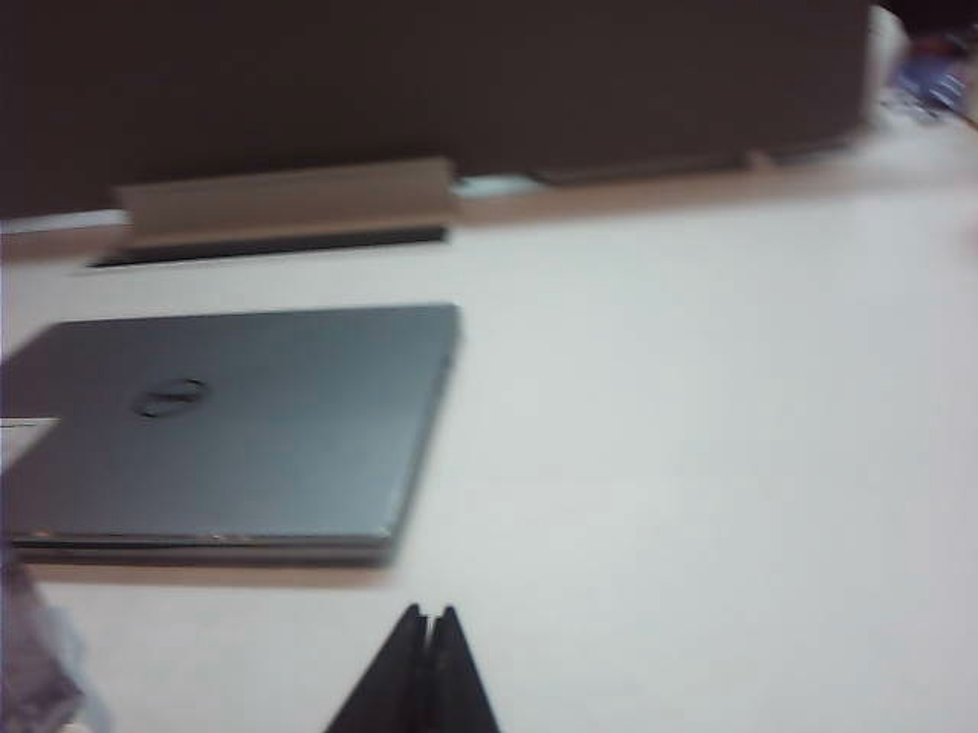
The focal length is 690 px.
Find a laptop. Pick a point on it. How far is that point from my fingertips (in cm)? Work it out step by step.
Where the fingertips would meet: at (432, 634), depth ≈ 9.6 cm
Laptop: at (239, 435), depth ≈ 37.9 cm
Forward = object depth − fingertip depth = 37.9 − 9.6 = 28.3 cm
Right of the fingertips ≈ -13.2 cm
Down from the fingertips ≈ 0.2 cm
Distance = √(forward² + right² + down²) = √(28.3² + (-13.2)² + 0.2²) = 31.2 cm
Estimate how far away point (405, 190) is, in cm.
72.3
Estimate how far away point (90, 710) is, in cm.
26.6
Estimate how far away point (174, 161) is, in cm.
76.1
